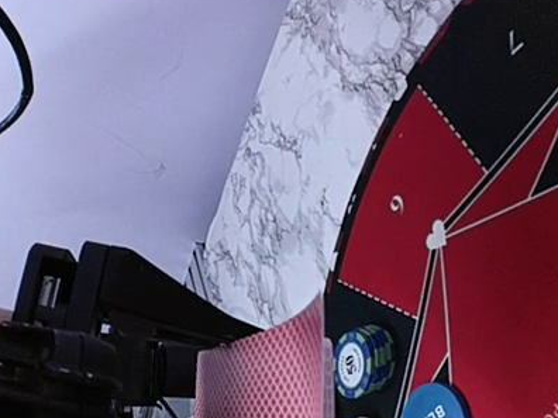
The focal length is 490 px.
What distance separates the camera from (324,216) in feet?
1.22

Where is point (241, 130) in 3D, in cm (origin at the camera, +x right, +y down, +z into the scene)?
(-5.0, -10.5, 64.4)

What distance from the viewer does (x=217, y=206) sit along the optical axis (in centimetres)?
69.7

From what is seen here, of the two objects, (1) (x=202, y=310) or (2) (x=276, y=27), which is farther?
(2) (x=276, y=27)

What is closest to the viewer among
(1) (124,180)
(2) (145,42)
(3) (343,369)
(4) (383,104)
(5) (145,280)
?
(5) (145,280)

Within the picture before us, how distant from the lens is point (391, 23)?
33.3 centimetres

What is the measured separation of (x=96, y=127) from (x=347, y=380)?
473 millimetres

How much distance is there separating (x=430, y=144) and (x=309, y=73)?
0.704ft

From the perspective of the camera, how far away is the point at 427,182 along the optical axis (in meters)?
0.27

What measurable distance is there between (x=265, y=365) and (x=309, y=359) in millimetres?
22

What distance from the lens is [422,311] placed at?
0.819 feet

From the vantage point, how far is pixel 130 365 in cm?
44.7

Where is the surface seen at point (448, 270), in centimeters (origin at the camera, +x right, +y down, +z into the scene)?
(8.6, 3.1, 23.7)

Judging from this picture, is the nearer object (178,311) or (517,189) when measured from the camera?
(178,311)

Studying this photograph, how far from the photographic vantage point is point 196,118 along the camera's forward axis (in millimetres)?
622

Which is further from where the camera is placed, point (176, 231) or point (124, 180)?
point (176, 231)

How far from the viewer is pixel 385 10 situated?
1.129ft

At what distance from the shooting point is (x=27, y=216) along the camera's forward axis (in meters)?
0.63

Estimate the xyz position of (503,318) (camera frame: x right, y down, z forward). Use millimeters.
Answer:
(100, 49, 198)

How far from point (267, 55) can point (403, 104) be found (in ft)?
1.11

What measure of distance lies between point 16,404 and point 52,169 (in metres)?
0.60

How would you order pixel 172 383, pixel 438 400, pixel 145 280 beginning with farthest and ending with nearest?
1. pixel 172 383
2. pixel 438 400
3. pixel 145 280

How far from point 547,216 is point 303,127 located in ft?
0.92
